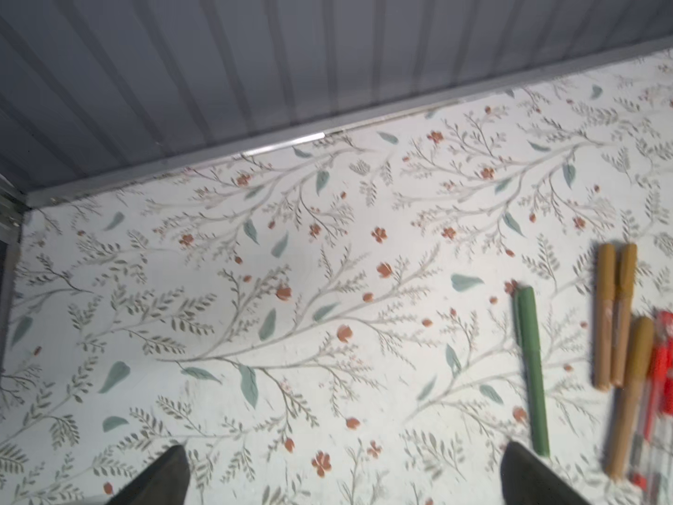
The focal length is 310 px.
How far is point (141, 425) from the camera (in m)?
0.280
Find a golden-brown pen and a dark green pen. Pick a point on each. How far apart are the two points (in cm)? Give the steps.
Golden-brown pen: pixel (630, 252), depth ~ 30.3 cm
Dark green pen: pixel (524, 300), depth ~ 29.4 cm
Offset across the image ~ 11.6 cm
Depth offset = 30.3 - 29.4 = 0.9 cm
Straight-line distance = sqrt(offset across the image**2 + depth offset**2) = sqrt(11.6**2 + 0.9**2) = 11.6 cm
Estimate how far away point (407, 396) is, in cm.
27.8
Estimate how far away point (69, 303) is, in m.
0.326
